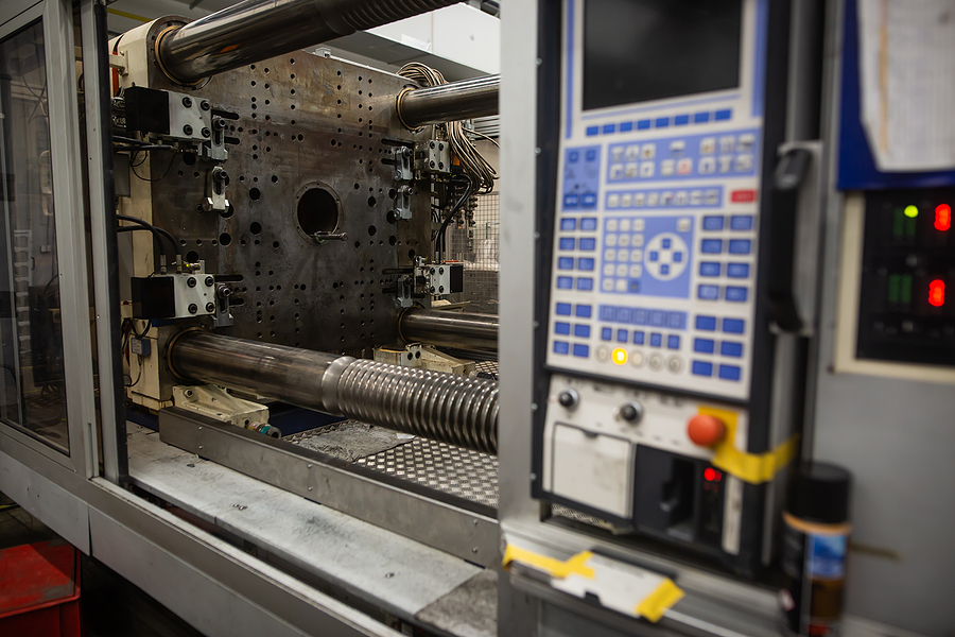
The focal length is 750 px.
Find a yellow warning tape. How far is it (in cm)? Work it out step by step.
Position in the image: (744, 459)
Opposite edges: (699, 412), (780, 469)
Size in pixels = sqrt((780 - 699)^2 + (469 - 412)^2) = 99 px
Physical size ≈ 10.7 cm
Depth = focal length * physical size / size in pixels = 750 * 10.7 / 99 = 81.1 cm
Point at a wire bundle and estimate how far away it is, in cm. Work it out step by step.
Position in the image: (454, 131)
Opposite edges: (413, 62), (490, 191)
Size in pixels = sqrt((490 - 413)^2 + (191 - 62)^2) = 150 px
Physical size ≈ 51.0 cm
Depth = focal length * physical size / size in pixels = 750 * 51.0 / 150 = 255.0 cm
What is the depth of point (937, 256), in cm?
72.9
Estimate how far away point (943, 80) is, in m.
0.714
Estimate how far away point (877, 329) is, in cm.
76.2
